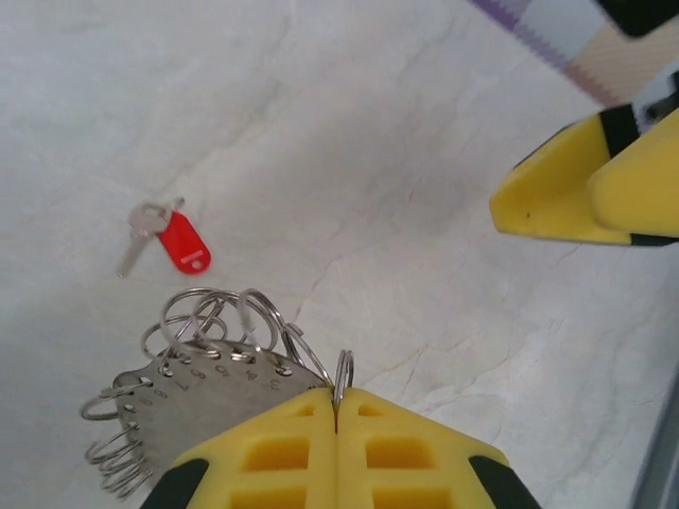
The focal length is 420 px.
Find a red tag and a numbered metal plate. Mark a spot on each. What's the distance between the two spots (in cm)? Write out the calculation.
Red tag: pixel (185, 246), depth ≈ 26.1 cm
Numbered metal plate: pixel (173, 421), depth ≈ 14.0 cm
Difference in the image plane ≈ 7.3 cm
Depth difference = 26.1 - 14.0 = 12.1 cm
Straight-line distance = √(difference in the image plane² + depth difference²) = √(7.3² + 12.1²) = 14.1 cm
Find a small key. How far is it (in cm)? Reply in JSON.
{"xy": [150, 217], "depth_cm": 26.4}
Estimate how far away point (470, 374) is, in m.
0.276
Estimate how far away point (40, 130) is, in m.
0.276
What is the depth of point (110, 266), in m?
0.247
